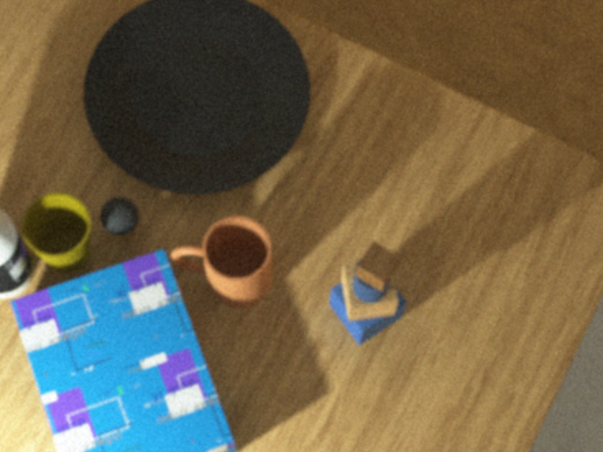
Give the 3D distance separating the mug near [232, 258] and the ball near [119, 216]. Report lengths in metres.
0.13 m
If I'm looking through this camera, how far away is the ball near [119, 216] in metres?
1.44 m
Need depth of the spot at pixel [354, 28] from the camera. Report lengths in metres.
2.10 m
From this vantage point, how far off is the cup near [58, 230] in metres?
1.47 m
